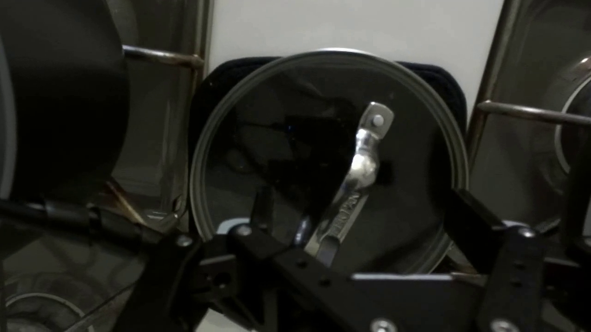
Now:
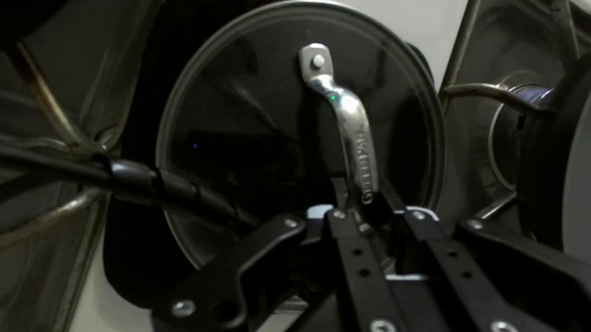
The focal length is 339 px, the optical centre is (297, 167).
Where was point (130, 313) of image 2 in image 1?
[221, 317]
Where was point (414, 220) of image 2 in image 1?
on the gripper
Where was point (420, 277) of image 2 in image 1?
on the gripper
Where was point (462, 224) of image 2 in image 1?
on the gripper
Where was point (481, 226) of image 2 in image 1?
on the gripper
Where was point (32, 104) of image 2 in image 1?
[130, 188]
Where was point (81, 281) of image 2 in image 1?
hidden
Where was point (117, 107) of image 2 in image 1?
[181, 181]
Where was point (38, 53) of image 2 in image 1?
[124, 153]
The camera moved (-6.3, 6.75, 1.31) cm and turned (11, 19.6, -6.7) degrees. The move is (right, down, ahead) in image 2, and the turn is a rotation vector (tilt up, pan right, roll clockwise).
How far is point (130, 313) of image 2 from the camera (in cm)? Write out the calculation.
In image 1: (221, 317)
Lens distortion: small
Without the rotation = (221, 317) rotated by (-11, -19.6, 6.7) degrees = (34, 419)
Disparity in y = 419 - 313 = 106 px
Pixels from centre = 419 - 167 = 252 px
Depth = (focal length × move down - pixels from centre × move ahead) / disparity = (339 × 6.75 - 252 × 1.31) / 106 = (2288.25 - 330.12) / 106 = 1958.13 / 106 = 18.5 cm
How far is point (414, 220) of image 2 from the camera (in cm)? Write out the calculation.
In image 1: it moves with the camera, so can't triangulate
Depth by eye ≈ 12.5 cm
